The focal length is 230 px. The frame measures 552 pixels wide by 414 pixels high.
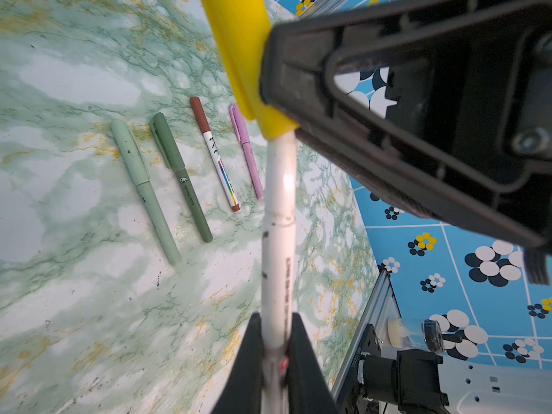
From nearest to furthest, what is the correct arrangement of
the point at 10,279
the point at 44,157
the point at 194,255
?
the point at 10,279, the point at 44,157, the point at 194,255

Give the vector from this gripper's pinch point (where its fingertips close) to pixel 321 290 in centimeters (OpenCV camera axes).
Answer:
(8.2, 9.2, 32.4)

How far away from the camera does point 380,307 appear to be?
0.620 metres

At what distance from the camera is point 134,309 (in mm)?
198

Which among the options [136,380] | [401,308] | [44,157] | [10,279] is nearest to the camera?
[10,279]

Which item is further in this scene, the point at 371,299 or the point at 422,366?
the point at 371,299

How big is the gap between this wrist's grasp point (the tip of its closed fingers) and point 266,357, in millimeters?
21

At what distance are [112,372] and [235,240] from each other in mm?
154

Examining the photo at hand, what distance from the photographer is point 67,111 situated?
183 millimetres

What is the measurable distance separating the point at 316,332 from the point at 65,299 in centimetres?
33.2

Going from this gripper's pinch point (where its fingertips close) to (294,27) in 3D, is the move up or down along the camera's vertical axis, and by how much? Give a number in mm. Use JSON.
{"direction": "up", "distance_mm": 89}

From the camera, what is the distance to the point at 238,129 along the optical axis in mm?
328

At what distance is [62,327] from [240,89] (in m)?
0.200

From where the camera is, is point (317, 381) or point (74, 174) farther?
point (74, 174)

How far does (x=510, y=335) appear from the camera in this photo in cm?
58.9

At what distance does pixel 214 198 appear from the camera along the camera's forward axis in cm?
28.1

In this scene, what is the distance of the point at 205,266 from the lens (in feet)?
0.839

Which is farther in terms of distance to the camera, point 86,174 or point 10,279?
point 86,174

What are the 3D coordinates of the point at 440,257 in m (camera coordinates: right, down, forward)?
(0.435, 0.122, 0.626)

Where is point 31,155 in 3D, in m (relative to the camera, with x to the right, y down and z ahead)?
(-0.177, -0.035, 0.164)

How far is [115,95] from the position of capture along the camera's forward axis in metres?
0.214

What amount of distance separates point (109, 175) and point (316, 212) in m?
0.352

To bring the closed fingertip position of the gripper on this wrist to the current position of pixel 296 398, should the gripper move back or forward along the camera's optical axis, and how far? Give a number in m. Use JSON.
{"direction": "back", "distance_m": 0.035}

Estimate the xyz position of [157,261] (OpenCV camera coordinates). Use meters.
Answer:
(-0.110, 0.047, 0.218)

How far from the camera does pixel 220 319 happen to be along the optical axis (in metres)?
0.258

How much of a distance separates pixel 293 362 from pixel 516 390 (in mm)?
431

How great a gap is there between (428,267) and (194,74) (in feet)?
2.312
